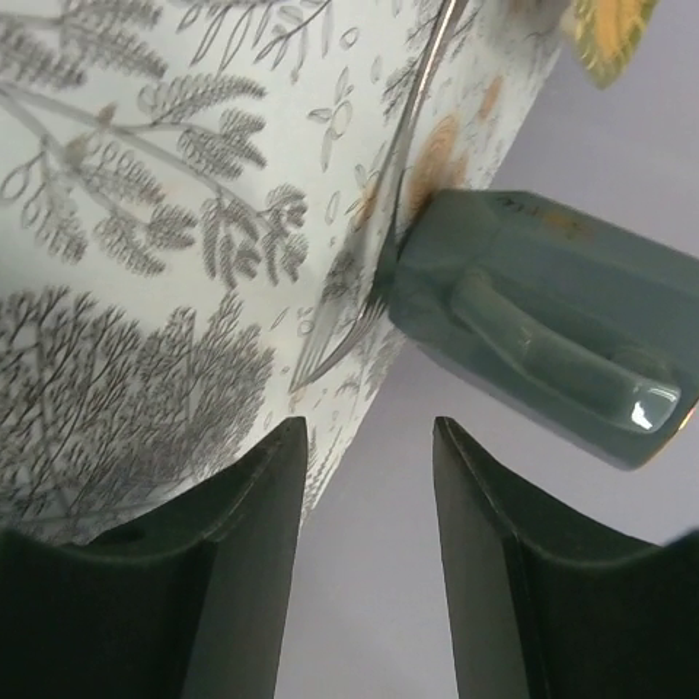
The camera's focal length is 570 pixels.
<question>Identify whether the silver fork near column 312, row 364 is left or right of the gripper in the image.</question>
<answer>left</answer>
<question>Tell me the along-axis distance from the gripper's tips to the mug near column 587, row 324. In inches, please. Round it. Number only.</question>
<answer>2</answer>
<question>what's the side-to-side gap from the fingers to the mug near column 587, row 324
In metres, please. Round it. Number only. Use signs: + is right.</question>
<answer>0.07</answer>
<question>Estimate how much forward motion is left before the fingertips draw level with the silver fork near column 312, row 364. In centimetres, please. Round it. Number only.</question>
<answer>4</answer>
